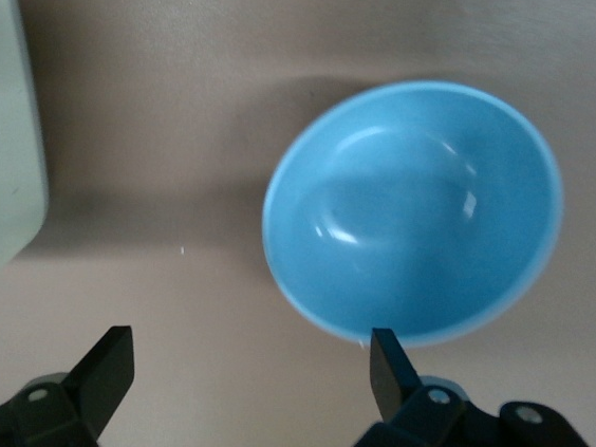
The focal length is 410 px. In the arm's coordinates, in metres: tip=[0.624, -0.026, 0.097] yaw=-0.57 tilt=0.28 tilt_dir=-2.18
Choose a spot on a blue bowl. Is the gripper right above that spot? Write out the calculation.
Blue bowl: at (413, 204)
Spot straight below the gripper: (261, 242)
Gap right in the image ~ 0.088 m
Gap up in the image ~ 0.028 m
Image right, in the arm's axes = (cos(yaw), sin(yaw)) = (cos(-0.57), sin(-0.57)) = (0.842, -0.540)
Image up, in the arm's axes = (-sin(yaw), cos(yaw)) = (0.540, 0.842)
Move = gap right * image right + gap up * image up = 0.088 * (0.842, -0.540) + 0.028 * (0.540, 0.842) = (0.089, -0.024) m
New position = tip + move = (0.624, -0.026) + (0.089, -0.024) = (0.713, -0.050) m
Distance to move = sqrt(0.089**2 + (-0.024)**2) = 0.092 m
Lined up (within 0.02 m)? 0.092 >= 0.02, so no
